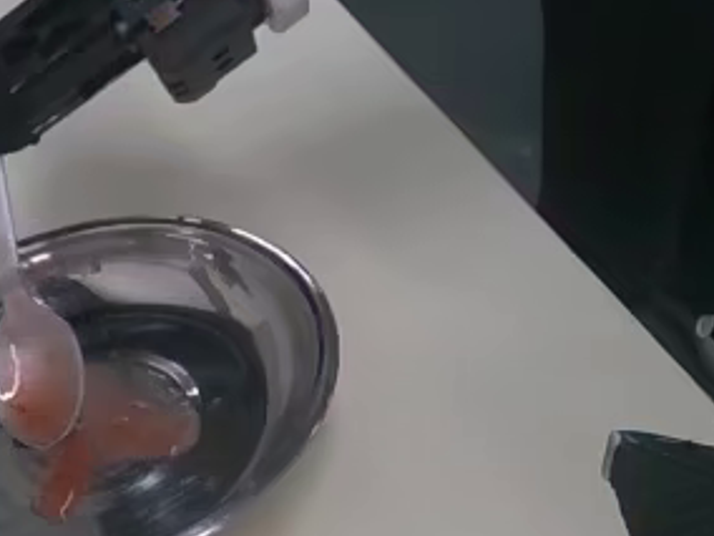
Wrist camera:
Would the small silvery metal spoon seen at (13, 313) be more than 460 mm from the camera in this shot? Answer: No
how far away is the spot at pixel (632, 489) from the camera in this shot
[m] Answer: 0.104 m
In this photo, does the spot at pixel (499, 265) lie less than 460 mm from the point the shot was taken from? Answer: Yes
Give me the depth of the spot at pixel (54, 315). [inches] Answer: 11.7 in
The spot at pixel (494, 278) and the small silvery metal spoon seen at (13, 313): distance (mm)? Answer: 150 mm
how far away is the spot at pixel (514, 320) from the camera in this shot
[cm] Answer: 30.6 cm
